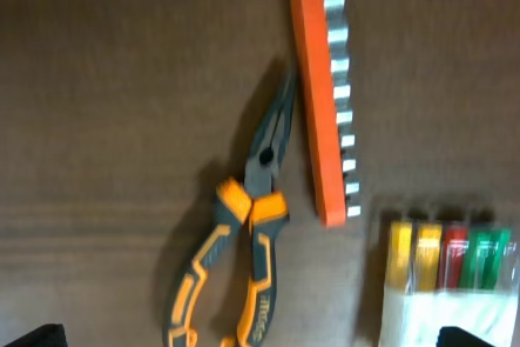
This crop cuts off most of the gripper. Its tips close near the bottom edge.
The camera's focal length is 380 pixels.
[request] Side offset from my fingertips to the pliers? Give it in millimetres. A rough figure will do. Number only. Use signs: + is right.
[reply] 2
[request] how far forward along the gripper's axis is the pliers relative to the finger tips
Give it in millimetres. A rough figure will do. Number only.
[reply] 108
